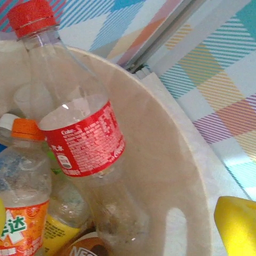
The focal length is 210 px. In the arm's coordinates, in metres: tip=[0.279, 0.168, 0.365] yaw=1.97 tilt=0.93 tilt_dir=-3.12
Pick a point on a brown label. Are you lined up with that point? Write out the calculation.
Brown label: at (87, 246)
Where the gripper would land, going straight down: (46, 211)
Offset right in the picture ~ 0.045 m
Offset up in the picture ~ -0.034 m
Picture right, in the arm's axes = (cos(yaw), sin(yaw)) = (cos(1.97), sin(1.97)) = (-0.389, 0.921)
Picture up, in the arm's axes = (-sin(yaw), cos(yaw)) = (-0.921, -0.389)
Move = offset right * picture right + offset up * picture up = 0.045 * (-0.389, 0.921) + (-0.034) * (-0.921, -0.389) = (0.014, 0.055) m
Goal = tip + move = (0.279, 0.168) + (0.014, 0.055) = (0.293, 0.223) m
Length of the move = sqrt(0.014**2 + 0.055**2) = 0.057 m
Lined up (within 0.02 m)? 0.057 >= 0.02, so no
